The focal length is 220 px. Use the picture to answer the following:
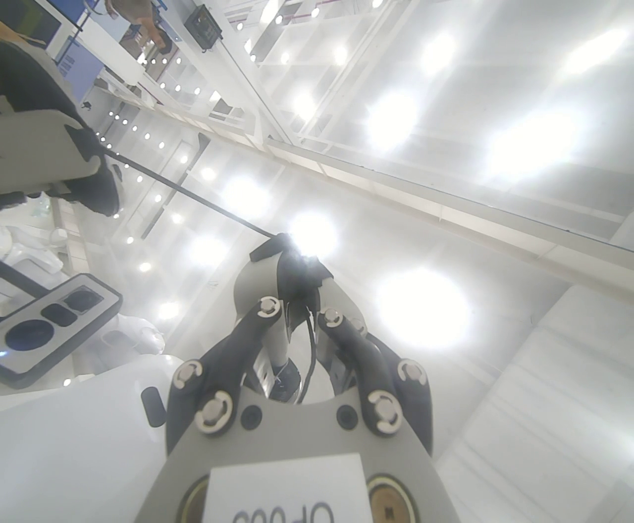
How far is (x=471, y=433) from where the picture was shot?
1625 mm

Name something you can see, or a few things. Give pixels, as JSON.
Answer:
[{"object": "zip tie", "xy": [195, 196]}]

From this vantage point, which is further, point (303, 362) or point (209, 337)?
point (209, 337)

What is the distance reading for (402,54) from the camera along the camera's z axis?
3.347 metres

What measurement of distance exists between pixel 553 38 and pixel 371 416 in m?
4.369

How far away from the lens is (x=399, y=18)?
345.3 centimetres

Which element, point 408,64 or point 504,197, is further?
point 408,64

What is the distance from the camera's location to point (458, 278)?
2.336 metres

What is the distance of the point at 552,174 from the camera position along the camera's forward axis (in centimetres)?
196.8

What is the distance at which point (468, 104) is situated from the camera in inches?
107.23

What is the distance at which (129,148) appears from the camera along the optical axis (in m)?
6.074

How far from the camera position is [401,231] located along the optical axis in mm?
2849

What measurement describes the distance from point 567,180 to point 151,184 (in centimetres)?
722.4

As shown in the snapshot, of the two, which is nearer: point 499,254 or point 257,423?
point 257,423

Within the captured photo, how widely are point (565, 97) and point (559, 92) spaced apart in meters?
0.106

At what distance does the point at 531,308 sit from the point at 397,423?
2760 mm

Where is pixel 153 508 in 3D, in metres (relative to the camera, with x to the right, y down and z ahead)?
(-0.034, 0.056, 0.050)

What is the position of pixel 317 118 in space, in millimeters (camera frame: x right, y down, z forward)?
(212, -2333, 3648)
